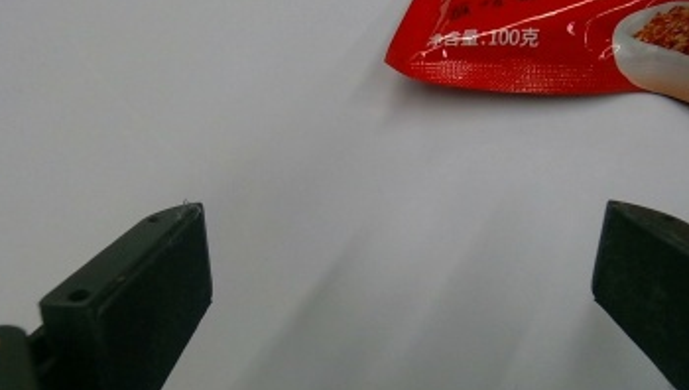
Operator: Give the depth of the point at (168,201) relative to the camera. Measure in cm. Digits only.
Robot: 16.2
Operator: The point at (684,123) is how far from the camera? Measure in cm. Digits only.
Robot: 13.5
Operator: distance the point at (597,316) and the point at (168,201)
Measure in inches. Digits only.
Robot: 5.8
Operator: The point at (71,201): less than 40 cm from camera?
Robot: yes
